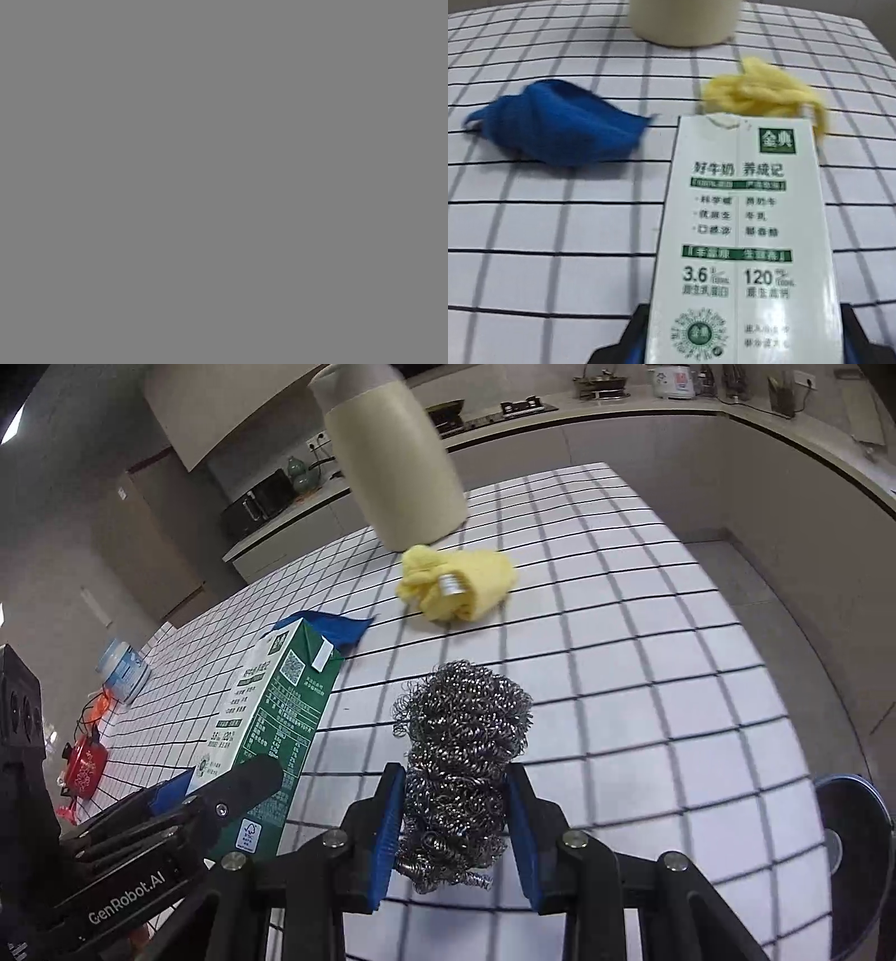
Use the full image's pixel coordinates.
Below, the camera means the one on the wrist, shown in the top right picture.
Let me know the depth of the surface at x=607, y=279. Answer: By my estimate, the surface at x=607, y=279 is 0.204 m from the camera.
How far off is the surface at x=751, y=182 from whoever took this picture? Answer: The surface at x=751, y=182 sits 0.122 m from the camera.
Is the surface at x=578, y=187 less than 0.5 m out from the lens? Answer: yep
The surface at x=743, y=336 — depth? Answer: In camera coordinates, the surface at x=743, y=336 has a depth of 0.091 m.
What distance is the surface at x=734, y=253 from the camera at? Answer: Along the camera's viewing axis, the surface at x=734, y=253 is 0.107 m out.
If you measured straight from the surface at x=595, y=312 to the surface at x=567, y=313 with a ruler, what would you get? Answer: The actual distance between the surface at x=595, y=312 and the surface at x=567, y=313 is close to 0.016 m.
How much distance separates the camera from the surface at x=595, y=312? Answer: Seen from the camera, the surface at x=595, y=312 lies at a depth of 0.190 m.
camera to the surface at x=567, y=313 distance pls Answer: The range from the camera to the surface at x=567, y=313 is 0.189 m.
